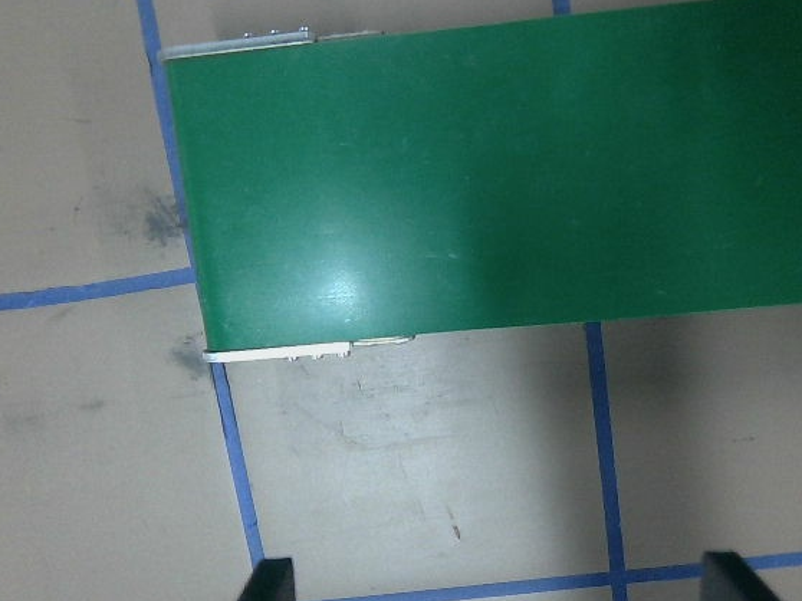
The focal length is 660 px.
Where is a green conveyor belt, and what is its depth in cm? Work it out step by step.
Location: (687, 157)
Endpoints: (531, 22), (557, 321)
Span in the image = sqrt((557 - 531)^2 + (321 - 22)^2) = 300 px
Actual span: about 14.9 cm
Distance from the camera = focal length * actual span / span in the image = 660 * 14.9 / 300 = 32.8 cm
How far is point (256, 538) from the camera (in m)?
0.453
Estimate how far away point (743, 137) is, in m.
0.332
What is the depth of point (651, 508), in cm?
43.5
